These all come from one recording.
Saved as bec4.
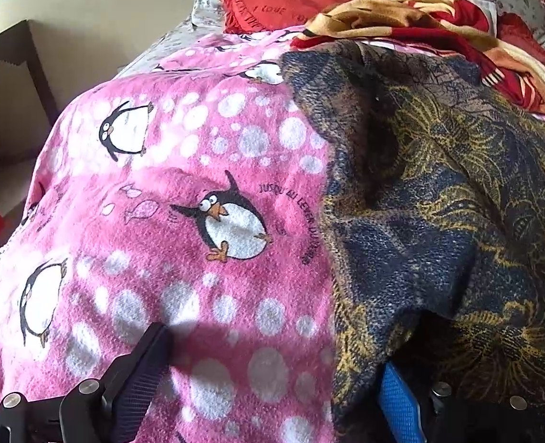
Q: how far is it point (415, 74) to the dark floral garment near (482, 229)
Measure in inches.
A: 5.6 in
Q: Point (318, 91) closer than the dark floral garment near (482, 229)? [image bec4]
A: no
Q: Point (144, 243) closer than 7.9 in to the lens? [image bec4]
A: yes
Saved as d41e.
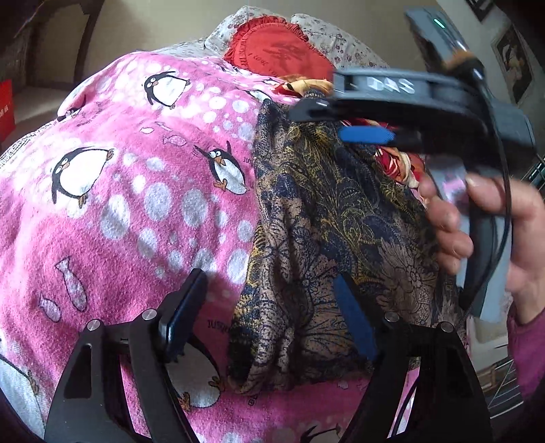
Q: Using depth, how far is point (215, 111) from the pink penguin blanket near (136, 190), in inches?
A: 4.8 in
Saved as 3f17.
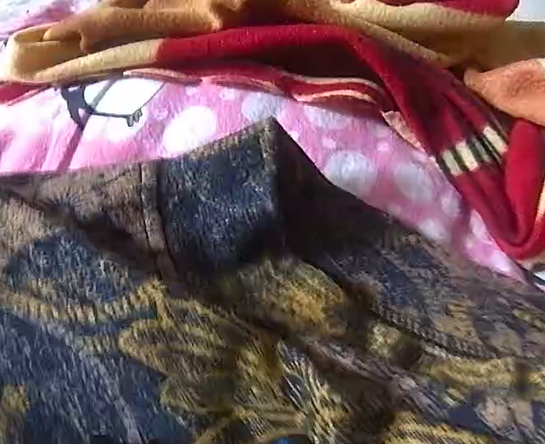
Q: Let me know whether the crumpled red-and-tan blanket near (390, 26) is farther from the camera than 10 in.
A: no
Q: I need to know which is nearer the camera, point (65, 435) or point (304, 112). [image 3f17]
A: point (65, 435)
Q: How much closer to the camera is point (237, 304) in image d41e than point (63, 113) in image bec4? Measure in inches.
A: 4.1 in
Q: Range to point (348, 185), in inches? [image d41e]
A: 8.1 in
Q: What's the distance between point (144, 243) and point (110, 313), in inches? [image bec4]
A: 1.5 in
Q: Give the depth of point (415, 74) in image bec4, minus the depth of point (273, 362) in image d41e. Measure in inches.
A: 3.3 in
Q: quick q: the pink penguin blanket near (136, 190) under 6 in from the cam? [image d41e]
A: yes
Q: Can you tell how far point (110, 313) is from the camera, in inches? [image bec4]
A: 4.2 in
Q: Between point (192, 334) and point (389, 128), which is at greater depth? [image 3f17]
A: point (389, 128)
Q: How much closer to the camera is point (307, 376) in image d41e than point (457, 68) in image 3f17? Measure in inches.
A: 4.5 in
